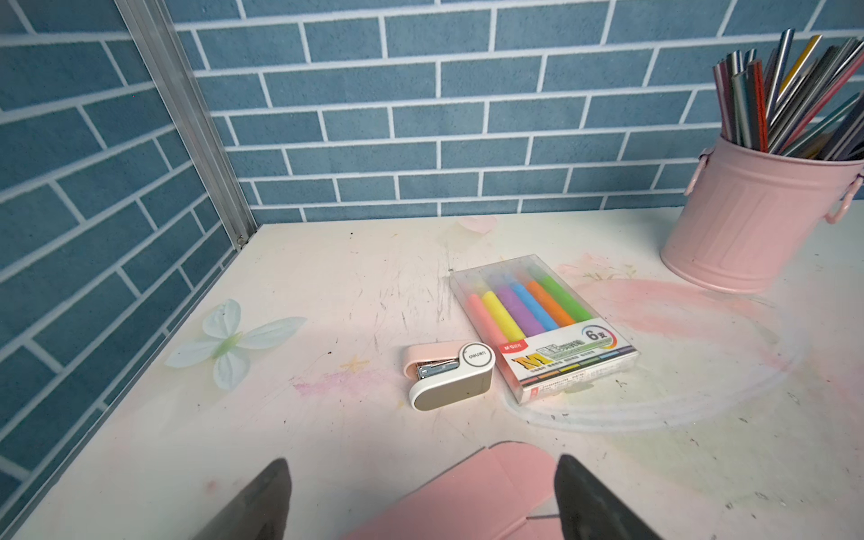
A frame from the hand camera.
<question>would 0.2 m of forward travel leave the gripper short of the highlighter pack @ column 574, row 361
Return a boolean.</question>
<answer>false</answer>
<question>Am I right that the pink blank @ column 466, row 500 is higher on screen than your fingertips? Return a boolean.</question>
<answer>False.</answer>
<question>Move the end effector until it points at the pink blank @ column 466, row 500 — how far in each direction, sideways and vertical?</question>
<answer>0.029 m right and 0.093 m down, then it's aligned.</answer>
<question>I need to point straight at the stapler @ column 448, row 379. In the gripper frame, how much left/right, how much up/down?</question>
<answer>To center the stapler @ column 448, row 379 on the tool axis, the gripper moves 0.022 m right and 0.055 m down.</answer>
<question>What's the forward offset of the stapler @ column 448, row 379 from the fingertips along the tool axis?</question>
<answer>The stapler @ column 448, row 379 is 0.101 m ahead.</answer>
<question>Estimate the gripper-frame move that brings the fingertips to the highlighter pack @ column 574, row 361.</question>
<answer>Using the gripper's own axes, the move from the fingertips to the highlighter pack @ column 574, row 361 is 0.117 m right, 0.054 m down and 0.117 m forward.</answer>
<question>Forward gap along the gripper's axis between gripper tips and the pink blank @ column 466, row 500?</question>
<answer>Around 0.047 m to go.</answer>
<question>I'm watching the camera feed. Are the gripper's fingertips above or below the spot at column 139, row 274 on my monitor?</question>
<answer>In the picture, the gripper's fingertips are below the spot at column 139, row 274.</answer>
